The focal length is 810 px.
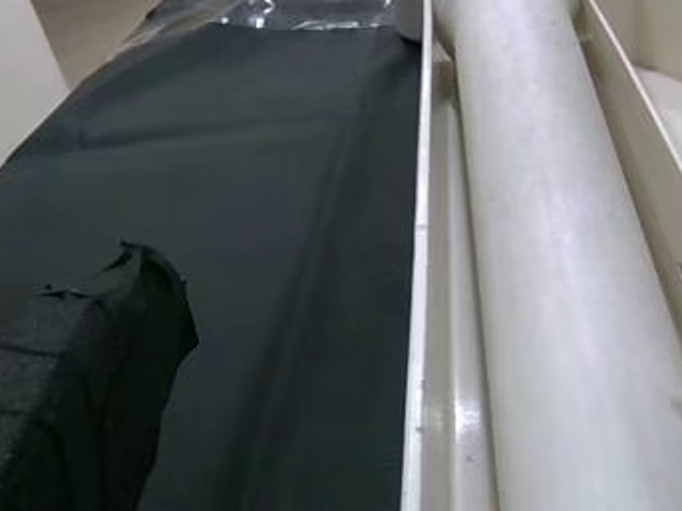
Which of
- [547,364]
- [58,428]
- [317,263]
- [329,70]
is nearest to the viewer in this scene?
[58,428]

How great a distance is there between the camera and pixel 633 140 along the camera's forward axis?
0.199m

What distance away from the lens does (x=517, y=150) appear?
0.182 m

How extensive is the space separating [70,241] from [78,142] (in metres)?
0.083

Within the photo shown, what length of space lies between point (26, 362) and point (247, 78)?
299 millimetres

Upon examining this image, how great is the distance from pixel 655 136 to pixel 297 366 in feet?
0.331

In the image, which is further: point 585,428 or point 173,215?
point 173,215

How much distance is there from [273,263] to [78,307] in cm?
15.6

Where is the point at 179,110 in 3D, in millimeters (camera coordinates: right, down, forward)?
(-68, -61, 347)

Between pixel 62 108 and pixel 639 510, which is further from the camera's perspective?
pixel 62 108

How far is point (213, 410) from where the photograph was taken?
0.193 m

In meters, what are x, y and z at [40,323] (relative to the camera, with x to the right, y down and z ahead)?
(-0.028, 0.006, 0.078)

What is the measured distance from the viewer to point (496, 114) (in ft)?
0.651

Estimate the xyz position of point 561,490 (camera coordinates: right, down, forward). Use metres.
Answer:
(0.031, 0.033, 0.112)

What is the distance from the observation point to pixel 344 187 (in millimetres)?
262

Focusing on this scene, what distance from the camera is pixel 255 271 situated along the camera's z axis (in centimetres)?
23.6

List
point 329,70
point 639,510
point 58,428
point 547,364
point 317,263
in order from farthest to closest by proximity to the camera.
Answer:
point 329,70 → point 317,263 → point 547,364 → point 639,510 → point 58,428

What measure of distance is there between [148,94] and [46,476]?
1.058ft

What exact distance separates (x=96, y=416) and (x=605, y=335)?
0.278 feet

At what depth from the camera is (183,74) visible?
0.379 meters

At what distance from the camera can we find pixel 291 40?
1.263 ft

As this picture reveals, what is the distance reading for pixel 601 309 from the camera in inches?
5.34

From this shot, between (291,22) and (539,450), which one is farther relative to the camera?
(291,22)
